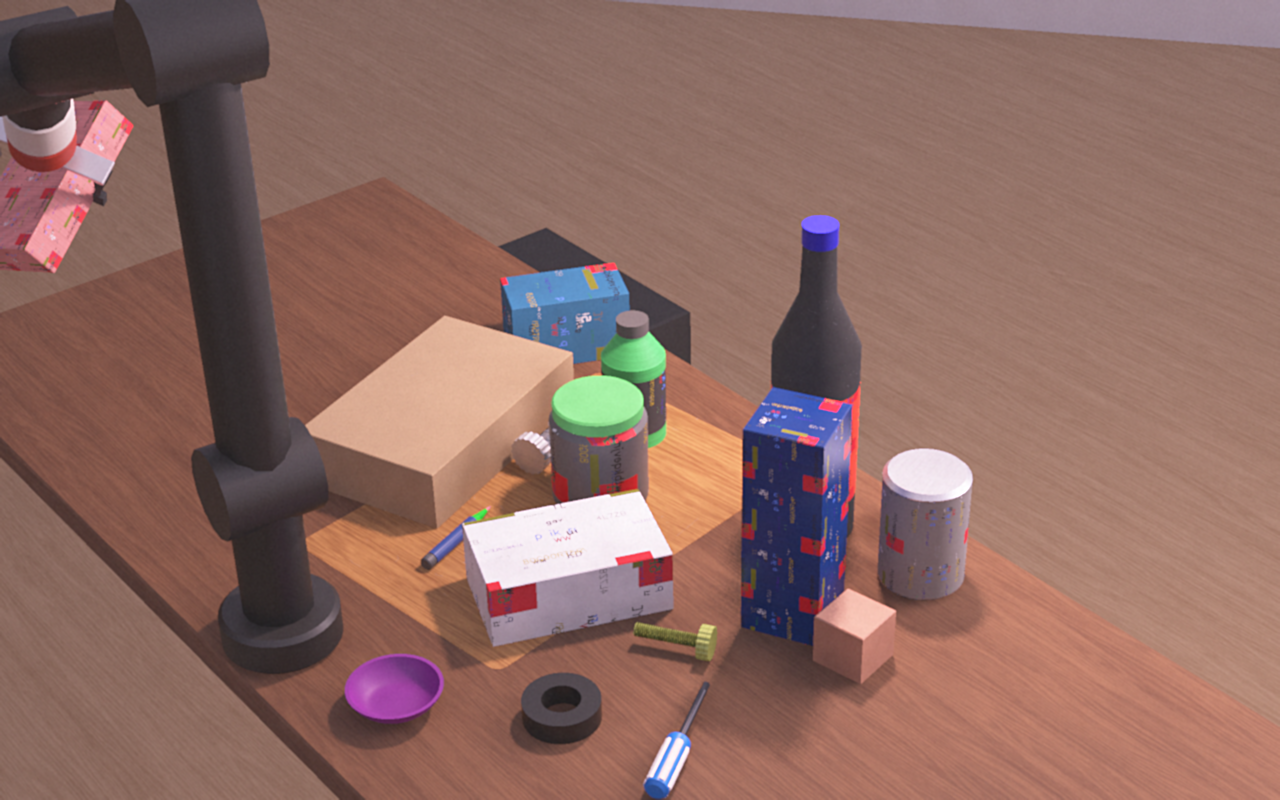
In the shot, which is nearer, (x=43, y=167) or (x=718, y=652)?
(x=718, y=652)

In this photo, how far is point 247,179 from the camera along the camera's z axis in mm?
1451

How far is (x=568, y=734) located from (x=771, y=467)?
261 millimetres

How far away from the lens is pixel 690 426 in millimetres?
1943

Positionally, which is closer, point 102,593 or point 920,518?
point 920,518

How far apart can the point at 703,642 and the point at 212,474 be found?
1.352 feet

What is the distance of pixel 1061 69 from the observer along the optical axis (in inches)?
193.51

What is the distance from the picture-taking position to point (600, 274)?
204.6 cm

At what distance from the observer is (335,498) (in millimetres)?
1855

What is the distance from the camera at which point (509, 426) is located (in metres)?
1.878

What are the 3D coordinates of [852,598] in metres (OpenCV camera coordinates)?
(0.172, 0.161, 1.642)

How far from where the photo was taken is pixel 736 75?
16.154ft

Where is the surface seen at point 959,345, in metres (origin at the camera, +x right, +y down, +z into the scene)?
(0.607, -0.104, 3.849)

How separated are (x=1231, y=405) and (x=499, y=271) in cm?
190.1

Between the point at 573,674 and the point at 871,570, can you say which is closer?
the point at 573,674

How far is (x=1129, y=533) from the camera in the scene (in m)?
3.340

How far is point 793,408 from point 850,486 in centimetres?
18.2
